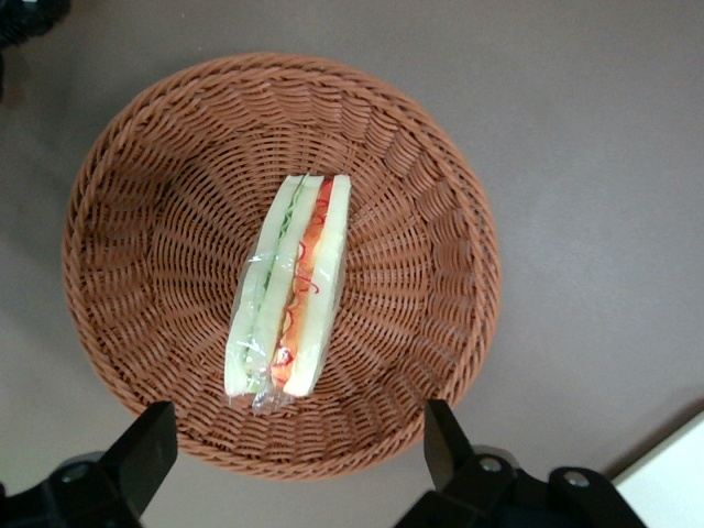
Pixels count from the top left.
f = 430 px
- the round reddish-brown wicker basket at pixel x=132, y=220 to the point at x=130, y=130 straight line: 0.07 meters
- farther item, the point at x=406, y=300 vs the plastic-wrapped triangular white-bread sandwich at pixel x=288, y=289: the point at x=406, y=300
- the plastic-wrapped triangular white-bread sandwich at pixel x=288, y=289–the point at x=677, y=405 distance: 0.34 meters
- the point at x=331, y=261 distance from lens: 0.25 meters
